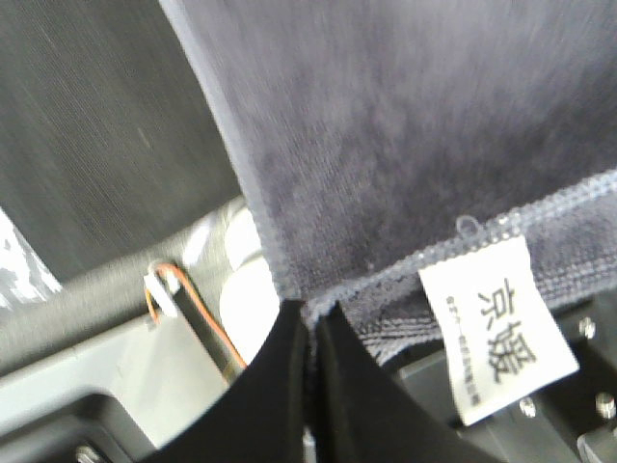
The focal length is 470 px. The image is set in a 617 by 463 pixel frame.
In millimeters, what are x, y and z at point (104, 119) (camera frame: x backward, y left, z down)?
(-245, 103, -47)

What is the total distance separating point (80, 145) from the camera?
24.8cm

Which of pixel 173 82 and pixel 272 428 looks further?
pixel 173 82

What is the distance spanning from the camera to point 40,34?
0.748ft

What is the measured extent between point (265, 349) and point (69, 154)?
20.4 centimetres

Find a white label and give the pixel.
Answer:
(496, 329)

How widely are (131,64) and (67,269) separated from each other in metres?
0.123

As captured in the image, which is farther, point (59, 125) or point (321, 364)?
point (59, 125)

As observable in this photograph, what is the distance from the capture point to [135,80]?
23.9cm

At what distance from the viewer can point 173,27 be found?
23.0 cm

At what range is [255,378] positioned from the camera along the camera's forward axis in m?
0.082

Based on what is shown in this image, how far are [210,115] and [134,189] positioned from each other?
5.9 centimetres

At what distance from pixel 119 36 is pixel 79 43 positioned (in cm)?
1.9

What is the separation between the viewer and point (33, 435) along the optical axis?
266mm

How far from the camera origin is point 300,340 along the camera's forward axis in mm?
95

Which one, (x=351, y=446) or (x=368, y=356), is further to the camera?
(x=368, y=356)

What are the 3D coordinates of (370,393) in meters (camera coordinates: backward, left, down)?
(-0.077, -0.010, 0.029)

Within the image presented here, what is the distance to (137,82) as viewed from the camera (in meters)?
0.240
